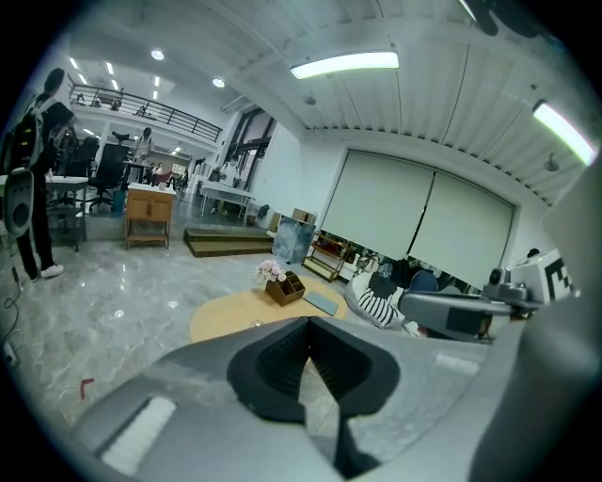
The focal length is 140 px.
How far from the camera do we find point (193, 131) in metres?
4.25

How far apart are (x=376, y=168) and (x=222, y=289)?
2.92 metres

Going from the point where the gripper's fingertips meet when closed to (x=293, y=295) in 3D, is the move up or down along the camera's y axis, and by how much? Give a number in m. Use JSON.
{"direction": "down", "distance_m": 0.235}

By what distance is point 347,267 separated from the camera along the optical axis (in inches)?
93.96

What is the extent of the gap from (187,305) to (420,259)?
3.01 metres

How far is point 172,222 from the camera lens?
1658 millimetres

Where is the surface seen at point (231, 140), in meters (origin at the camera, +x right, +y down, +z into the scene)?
(-3.107, -4.447, 4.940)

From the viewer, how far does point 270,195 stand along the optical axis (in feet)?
10.79

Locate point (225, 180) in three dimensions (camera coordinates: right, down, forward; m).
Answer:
(-1.860, -1.505, 2.943)

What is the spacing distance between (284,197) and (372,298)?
261.0 centimetres

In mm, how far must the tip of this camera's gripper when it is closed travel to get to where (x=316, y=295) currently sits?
890

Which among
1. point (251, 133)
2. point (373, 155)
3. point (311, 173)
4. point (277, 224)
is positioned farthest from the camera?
point (251, 133)

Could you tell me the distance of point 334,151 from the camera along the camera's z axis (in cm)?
243.1

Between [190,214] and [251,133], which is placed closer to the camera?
[190,214]

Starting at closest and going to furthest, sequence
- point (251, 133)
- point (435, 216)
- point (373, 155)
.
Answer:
point (435, 216), point (373, 155), point (251, 133)

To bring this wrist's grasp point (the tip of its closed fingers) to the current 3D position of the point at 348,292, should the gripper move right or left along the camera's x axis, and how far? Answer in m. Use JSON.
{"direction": "right", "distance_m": 0.602}

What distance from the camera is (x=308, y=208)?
2757 mm

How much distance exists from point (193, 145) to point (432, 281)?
9103 mm

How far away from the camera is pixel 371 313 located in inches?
59.78

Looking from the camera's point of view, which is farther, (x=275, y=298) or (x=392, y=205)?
(x=392, y=205)

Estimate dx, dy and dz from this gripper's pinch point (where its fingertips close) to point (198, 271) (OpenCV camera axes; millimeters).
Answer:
(-1174, 252, 1228)

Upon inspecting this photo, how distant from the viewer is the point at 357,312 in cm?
161.9

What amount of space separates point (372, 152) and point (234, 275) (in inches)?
118.70

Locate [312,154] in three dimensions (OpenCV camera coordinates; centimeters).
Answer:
(18.0, -185.8, 267.4)

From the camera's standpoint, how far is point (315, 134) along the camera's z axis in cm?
257.2

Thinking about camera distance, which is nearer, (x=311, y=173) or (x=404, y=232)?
(x=404, y=232)

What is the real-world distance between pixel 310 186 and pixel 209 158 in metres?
6.35
